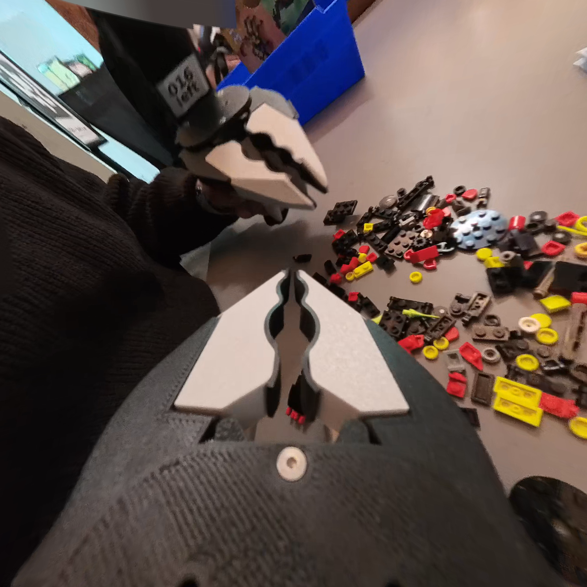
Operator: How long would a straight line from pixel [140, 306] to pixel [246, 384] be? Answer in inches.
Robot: ~9.5 inches
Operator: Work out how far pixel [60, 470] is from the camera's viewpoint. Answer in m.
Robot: ~0.164 meters
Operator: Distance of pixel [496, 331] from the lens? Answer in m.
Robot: ~0.134 meters
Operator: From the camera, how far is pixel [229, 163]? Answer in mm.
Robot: ~180 millimeters
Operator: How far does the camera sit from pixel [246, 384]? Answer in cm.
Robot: ~7.0 centimeters
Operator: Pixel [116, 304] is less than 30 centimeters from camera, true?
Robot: yes
